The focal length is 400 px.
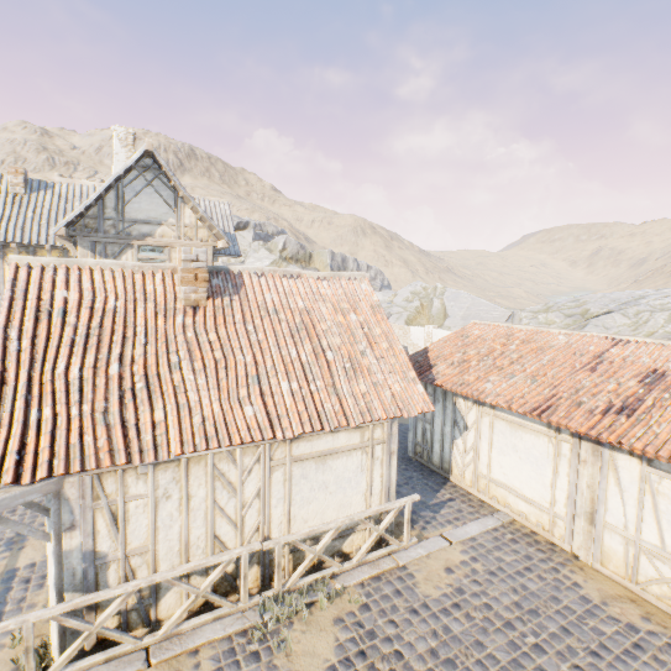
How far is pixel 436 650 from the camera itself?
634cm

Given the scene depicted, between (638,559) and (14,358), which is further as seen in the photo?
(638,559)

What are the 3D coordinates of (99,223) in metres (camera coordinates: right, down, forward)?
(-7.49, -3.60, 12.76)

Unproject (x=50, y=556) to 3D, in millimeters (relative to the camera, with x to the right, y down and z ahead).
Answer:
(-4057, 3143, 5902)

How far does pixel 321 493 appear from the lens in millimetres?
7854

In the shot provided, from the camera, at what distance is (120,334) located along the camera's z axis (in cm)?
728

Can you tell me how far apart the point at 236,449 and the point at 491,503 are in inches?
285

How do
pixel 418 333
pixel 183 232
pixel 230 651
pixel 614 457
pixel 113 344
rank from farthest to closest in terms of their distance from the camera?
pixel 418 333 > pixel 183 232 > pixel 614 457 > pixel 113 344 > pixel 230 651

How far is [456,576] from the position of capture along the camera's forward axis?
7929 millimetres

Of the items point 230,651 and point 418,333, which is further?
point 418,333

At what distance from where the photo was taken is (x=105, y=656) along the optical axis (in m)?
6.04

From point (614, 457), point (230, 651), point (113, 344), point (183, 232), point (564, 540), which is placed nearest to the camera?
point (230, 651)

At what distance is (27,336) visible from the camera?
22.0 ft

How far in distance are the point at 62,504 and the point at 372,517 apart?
5.57 m

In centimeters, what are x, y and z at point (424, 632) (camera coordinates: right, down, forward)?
(148, 490, 667)

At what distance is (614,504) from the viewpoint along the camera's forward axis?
25.4 feet

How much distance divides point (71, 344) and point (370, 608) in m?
6.92

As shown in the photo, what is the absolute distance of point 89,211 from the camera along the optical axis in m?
12.6

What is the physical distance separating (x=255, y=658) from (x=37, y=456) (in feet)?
14.4

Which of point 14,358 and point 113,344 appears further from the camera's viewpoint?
point 113,344

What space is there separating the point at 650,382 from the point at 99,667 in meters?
10.9

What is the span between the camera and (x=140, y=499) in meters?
6.32

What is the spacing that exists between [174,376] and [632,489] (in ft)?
28.9
